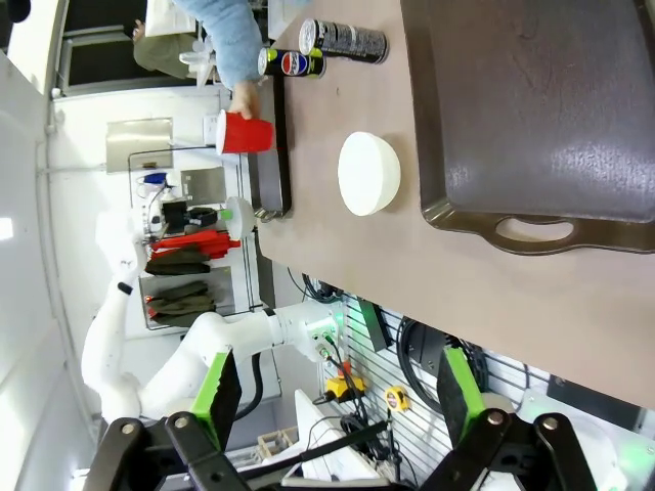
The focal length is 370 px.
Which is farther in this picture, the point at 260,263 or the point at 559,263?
the point at 260,263

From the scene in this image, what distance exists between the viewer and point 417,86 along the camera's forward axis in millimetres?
392

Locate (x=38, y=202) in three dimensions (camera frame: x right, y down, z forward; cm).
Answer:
(-307.0, -53.9, 299.5)

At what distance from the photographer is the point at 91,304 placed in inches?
143.19

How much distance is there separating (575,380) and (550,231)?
0.14 meters

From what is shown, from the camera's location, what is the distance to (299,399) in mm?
1299

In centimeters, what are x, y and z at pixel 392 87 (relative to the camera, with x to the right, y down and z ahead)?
(8.2, -22.6, 46.7)

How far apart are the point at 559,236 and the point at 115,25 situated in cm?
462.1

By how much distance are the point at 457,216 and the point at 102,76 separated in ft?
14.25

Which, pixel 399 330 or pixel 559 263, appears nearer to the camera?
pixel 559 263

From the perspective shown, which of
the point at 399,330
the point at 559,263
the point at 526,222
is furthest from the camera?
the point at 399,330

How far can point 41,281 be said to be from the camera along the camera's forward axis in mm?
3022

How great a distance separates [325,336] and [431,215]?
0.68 m

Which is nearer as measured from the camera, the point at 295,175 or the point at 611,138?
the point at 611,138

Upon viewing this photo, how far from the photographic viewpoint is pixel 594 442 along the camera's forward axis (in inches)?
14.13

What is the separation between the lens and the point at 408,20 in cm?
37.7

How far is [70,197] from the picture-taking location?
3344 mm

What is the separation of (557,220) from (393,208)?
25.5 centimetres

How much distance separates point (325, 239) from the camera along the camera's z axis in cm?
72.9

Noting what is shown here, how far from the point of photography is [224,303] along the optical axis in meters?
4.64

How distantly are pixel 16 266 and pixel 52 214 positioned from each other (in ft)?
3.18

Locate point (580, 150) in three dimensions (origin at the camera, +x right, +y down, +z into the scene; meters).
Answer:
(0.204, -0.084, 0.250)

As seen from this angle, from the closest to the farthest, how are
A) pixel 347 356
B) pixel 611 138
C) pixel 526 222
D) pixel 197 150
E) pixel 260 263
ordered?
pixel 611 138 < pixel 526 222 < pixel 347 356 < pixel 197 150 < pixel 260 263
